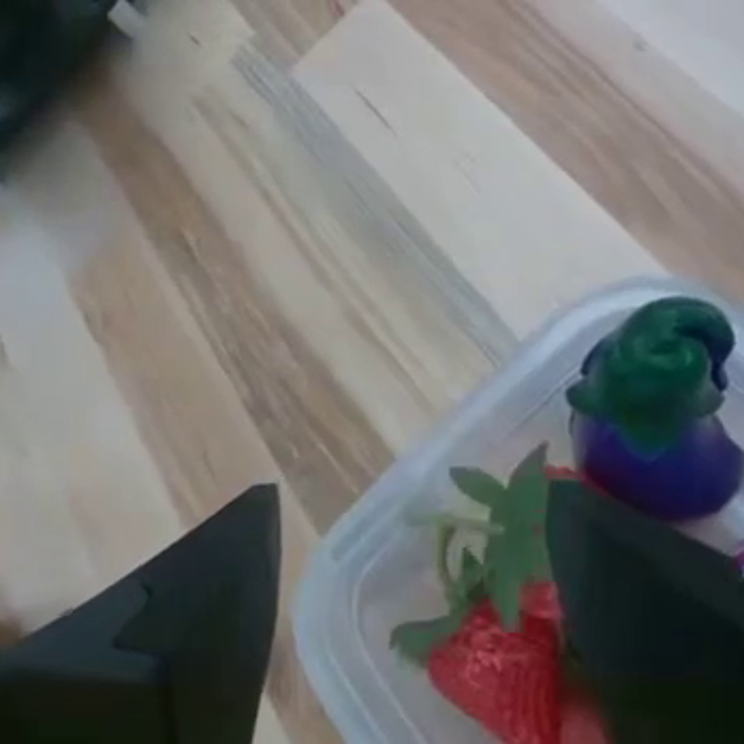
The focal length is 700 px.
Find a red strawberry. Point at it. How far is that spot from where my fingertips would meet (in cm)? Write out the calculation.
Where the fingertips would meet: pixel (417, 507), depth ≈ 10.9 cm
Red strawberry: pixel (497, 665), depth ≈ 15.0 cm
Forward = object depth - fingertip depth = 15.0 - 10.9 = 4.1 cm
Right of the fingertips ≈ 2.1 cm
Down from the fingertips ≈ 4.1 cm
Straight-line distance = √(forward² + right² + down²) = √(4.1² + 2.1² + 4.1²) = 6.2 cm
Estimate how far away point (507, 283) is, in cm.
21.6
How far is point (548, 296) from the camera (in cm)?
20.9
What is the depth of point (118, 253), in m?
0.29
